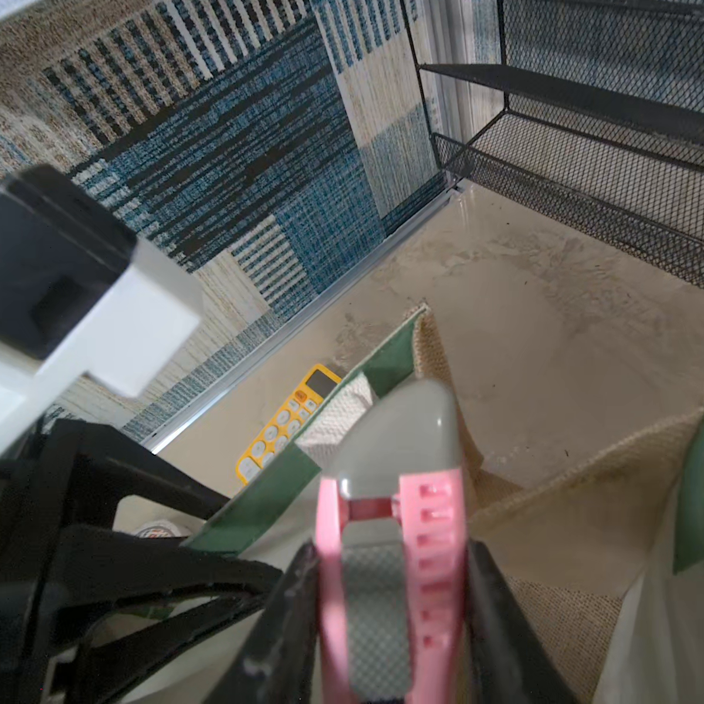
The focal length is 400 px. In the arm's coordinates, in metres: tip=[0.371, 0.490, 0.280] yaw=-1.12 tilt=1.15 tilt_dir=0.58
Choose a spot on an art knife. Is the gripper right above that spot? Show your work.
Art knife: at (433, 518)
Where the gripper would land: (391, 574)
Gap right in the image ~ 0.012 m
Gap up in the image ~ 0.007 m
Image right, in the arm's axes = (cos(yaw), sin(yaw)) = (cos(-1.12), sin(-1.12)) = (0.436, -0.900)
Image up, in the arm's axes = (-sin(yaw), cos(yaw)) = (0.900, 0.436)
Move = gap right * image right + gap up * image up = 0.012 * (0.436, -0.900) + 0.007 * (0.900, 0.436) = (0.012, -0.008) m
Target = tip + move = (0.371, 0.490) + (0.012, -0.008) = (0.383, 0.482) m
Distance to move = sqrt(0.012**2 + (-0.008)**2) = 0.014 m
Lined up (within 0.02 m)? 0.014 < 0.02, so yes
